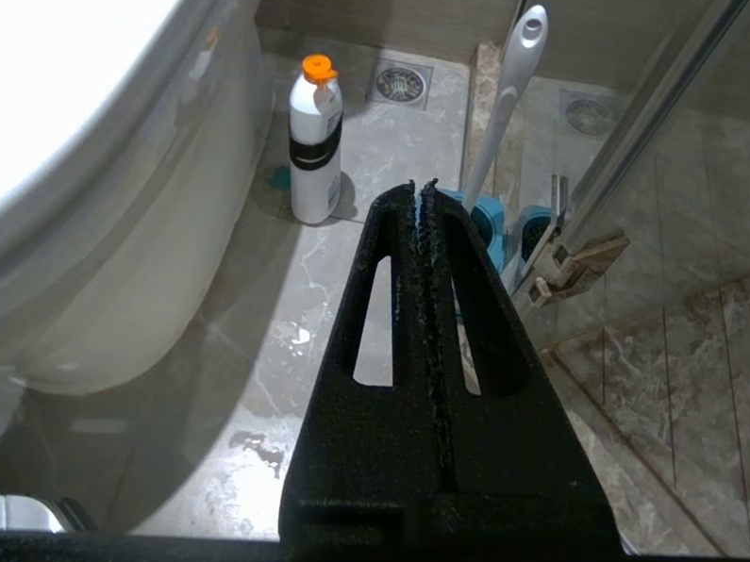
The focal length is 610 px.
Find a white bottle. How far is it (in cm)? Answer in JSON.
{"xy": [315, 147], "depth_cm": 65.2}
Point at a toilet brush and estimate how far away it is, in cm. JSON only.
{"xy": [510, 85], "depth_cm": 44.7}
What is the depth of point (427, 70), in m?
0.939
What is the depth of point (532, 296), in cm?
49.9
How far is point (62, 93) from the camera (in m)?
0.350
